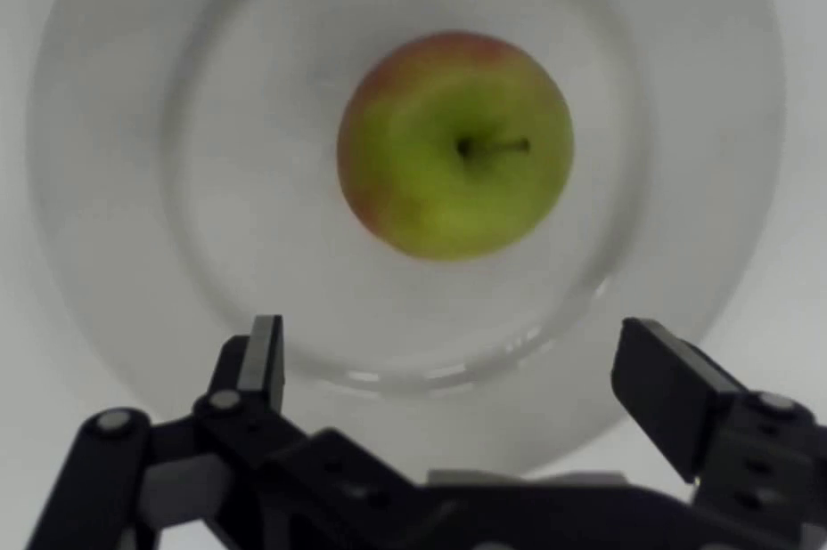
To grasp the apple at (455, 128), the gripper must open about 7.3 centimeters.
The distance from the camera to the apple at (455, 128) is 17.9 centimeters.
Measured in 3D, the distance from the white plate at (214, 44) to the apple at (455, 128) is 8.7 centimeters.
